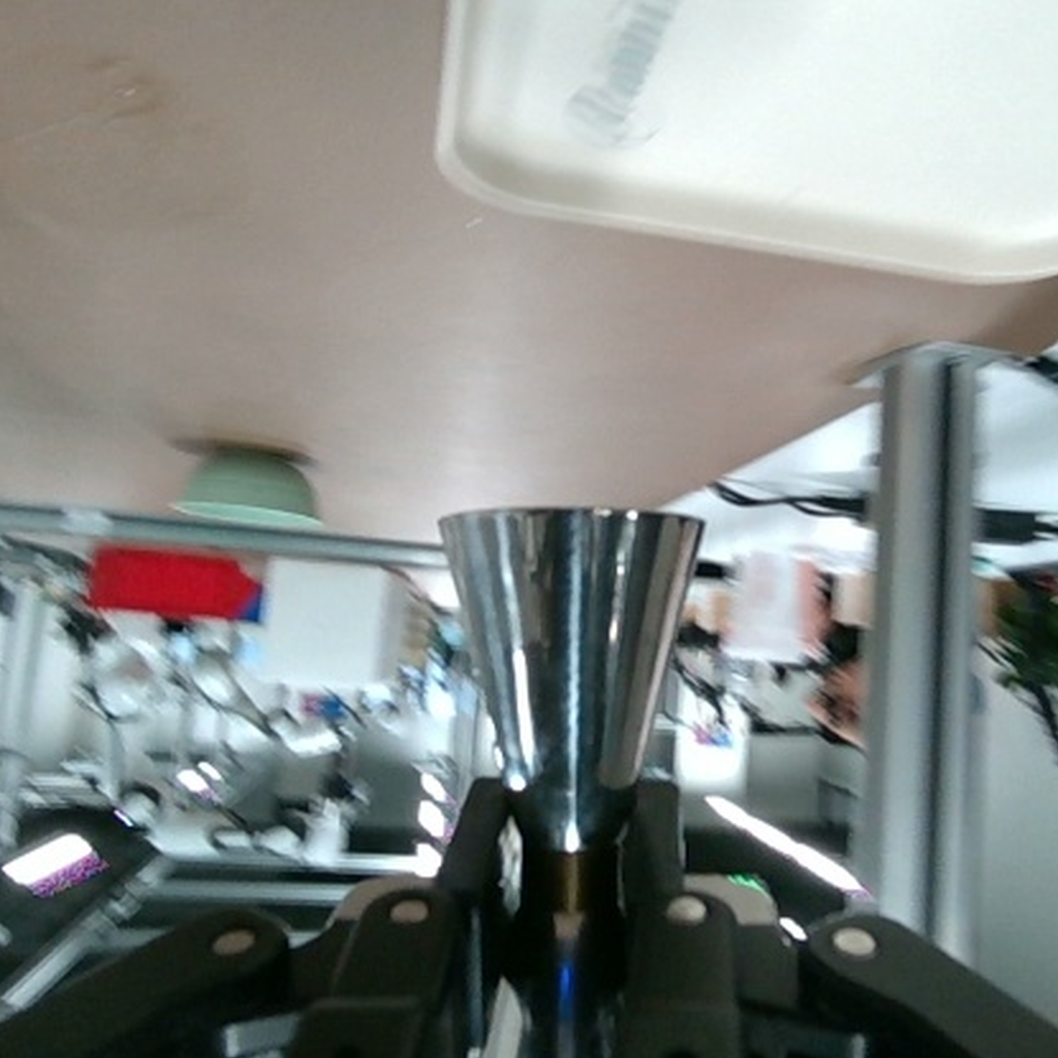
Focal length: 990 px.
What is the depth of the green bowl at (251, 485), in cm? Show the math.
True span ≈ 10.8 cm
Opposite edges: (189, 481), (311, 492)
Apparent span = √((311 − 189)² + (492 − 481)²) = 122 px
Depth = focal length × true span ÷ apparent span = 990 × 10.8 ÷ 122 = 87.6 cm
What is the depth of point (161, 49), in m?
0.28
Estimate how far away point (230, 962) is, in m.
0.11
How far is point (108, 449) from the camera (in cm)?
95.9
